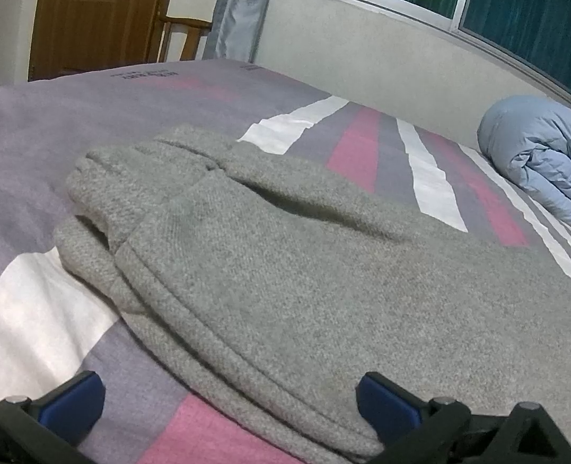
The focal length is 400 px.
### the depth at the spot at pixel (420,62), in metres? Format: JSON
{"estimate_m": 1.505}

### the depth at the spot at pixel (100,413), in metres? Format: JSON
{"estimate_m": 0.104}

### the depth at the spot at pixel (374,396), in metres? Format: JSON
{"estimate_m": 0.120}

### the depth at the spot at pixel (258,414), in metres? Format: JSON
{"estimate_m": 0.117}

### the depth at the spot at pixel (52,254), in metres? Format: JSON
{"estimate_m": 0.156}

